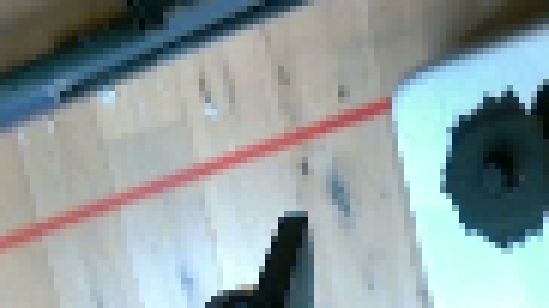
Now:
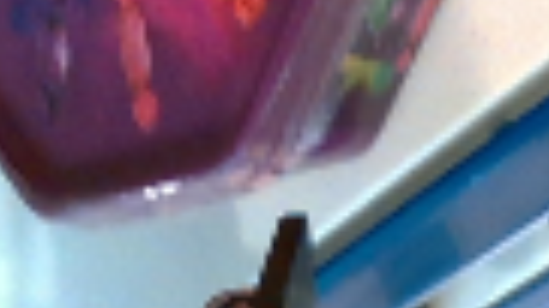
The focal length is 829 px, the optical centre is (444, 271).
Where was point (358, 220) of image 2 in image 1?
out of view
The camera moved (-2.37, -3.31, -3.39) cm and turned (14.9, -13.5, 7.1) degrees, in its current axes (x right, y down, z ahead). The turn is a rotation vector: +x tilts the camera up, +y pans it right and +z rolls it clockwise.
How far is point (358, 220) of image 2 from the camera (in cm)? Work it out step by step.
Match in image 1: out of view, so can't triangulate
Estimated depth ≈ 28.2 cm
